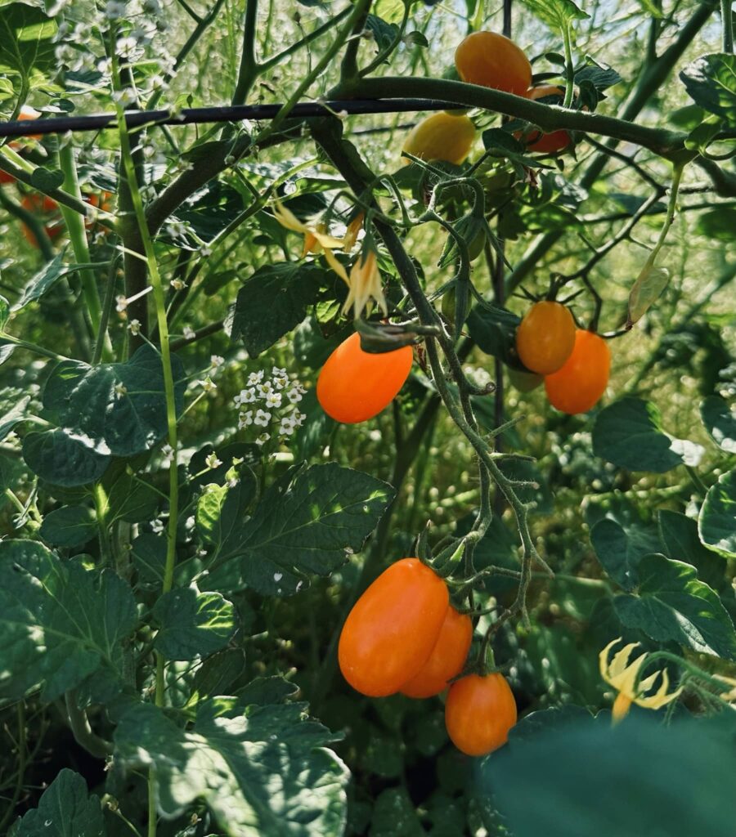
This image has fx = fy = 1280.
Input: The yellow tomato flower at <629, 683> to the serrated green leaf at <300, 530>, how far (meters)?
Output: 0.117m.
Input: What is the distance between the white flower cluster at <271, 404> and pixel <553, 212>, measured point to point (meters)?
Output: 0.144m.
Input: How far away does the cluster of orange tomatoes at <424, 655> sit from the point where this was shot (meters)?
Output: 0.378m.
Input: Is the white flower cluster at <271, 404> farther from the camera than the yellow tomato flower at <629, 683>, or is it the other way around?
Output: The white flower cluster.
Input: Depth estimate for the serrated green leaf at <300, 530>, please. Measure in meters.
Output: 0.397m.
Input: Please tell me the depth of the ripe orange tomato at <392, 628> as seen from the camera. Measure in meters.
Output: 0.371m.
